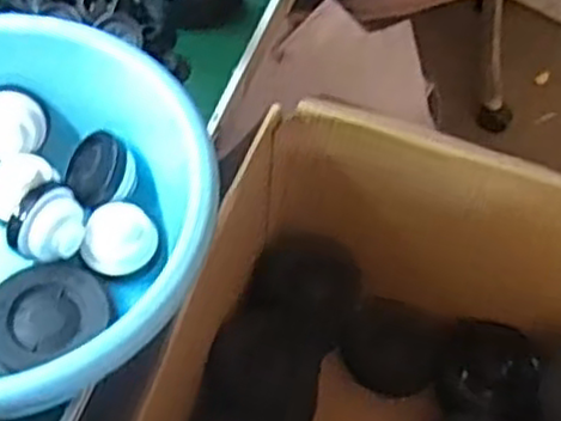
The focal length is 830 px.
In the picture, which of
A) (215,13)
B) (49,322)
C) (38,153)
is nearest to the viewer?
(49,322)

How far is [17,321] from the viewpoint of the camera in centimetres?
70.0

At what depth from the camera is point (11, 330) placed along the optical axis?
0.696 meters

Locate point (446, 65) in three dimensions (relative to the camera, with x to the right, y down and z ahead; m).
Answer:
(0.339, -0.307, 1.839)

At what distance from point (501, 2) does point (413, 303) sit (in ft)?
2.866

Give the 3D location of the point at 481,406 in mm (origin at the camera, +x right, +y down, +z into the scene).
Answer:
(252, 252, 1128)

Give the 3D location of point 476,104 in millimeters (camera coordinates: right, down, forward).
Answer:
(393, -219, 1811)

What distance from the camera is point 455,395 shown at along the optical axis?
3.731 feet

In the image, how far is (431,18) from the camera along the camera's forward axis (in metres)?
1.836

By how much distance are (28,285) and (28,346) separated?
59 millimetres

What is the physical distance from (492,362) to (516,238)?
0.788 feet

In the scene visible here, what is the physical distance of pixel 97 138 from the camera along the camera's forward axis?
0.785 metres

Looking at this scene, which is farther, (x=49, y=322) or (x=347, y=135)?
(x=347, y=135)

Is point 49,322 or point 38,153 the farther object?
point 38,153

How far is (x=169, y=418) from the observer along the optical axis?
961 millimetres

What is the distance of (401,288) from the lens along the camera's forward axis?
112.8 cm

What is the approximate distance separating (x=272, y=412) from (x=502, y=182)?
14.52 inches

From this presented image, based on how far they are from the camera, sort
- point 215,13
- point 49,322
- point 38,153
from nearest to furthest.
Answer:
point 49,322
point 38,153
point 215,13

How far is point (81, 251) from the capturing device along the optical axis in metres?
0.741

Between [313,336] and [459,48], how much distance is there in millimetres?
992

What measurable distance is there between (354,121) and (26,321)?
41.8 cm

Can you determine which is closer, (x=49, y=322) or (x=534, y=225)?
(x=49, y=322)

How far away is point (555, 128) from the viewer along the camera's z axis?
1.822 metres
